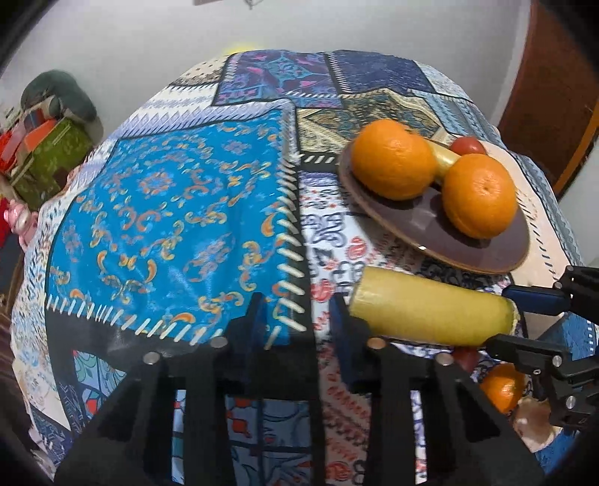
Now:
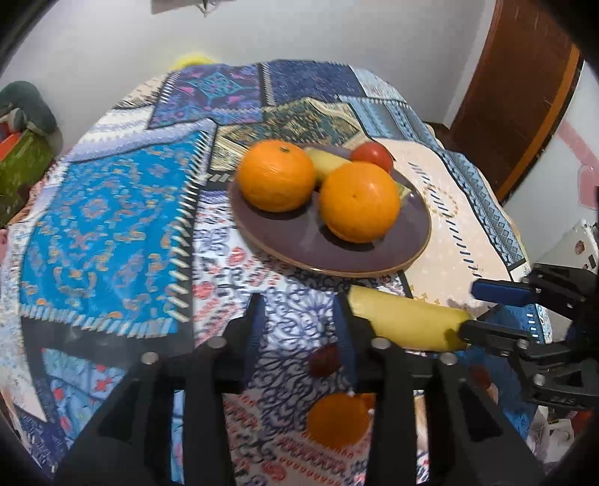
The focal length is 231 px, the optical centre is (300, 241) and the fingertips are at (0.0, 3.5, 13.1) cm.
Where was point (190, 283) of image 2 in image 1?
[308, 282]
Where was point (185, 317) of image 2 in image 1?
[301, 325]
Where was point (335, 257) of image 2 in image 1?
[461, 252]
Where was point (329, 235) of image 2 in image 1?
[450, 229]
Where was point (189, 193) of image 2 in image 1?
[286, 172]
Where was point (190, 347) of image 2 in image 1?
[312, 361]
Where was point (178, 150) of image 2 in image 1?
[258, 126]
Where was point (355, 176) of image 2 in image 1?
[482, 167]
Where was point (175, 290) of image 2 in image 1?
[288, 289]
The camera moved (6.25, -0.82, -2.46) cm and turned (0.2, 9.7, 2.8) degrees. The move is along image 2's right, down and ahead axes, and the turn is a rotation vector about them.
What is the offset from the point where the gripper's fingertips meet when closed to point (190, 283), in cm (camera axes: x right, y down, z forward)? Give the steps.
Same point in image 1: (308, 282)
Lens distortion: too large to triangulate
Depth ≈ 15.2 cm
Right of the camera ≈ -7.9 cm
Down from the camera ≈ 3.1 cm
From the fingertips = (right, down, depth) - fingertips = (-7.9, 3.1, 15.2) - (0.0, 3.5, 13.1) = (-7.9, -0.4, 2.1) cm
If I closed now, would that point be between the fingertips? no
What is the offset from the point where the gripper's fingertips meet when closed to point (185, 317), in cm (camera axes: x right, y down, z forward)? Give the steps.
Same point in image 1: (301, 325)
Lens distortion: too large to triangulate
Depth ≈ 13.8 cm
Right of the camera ≈ -7.9 cm
Down from the camera ≈ 5.2 cm
From the fingertips = (right, down, depth) - fingertips = (-7.9, 5.2, 13.8) - (0.0, 3.5, 13.1) = (-7.9, 1.7, 0.7) cm
If I closed now, would that point be between the fingertips? no
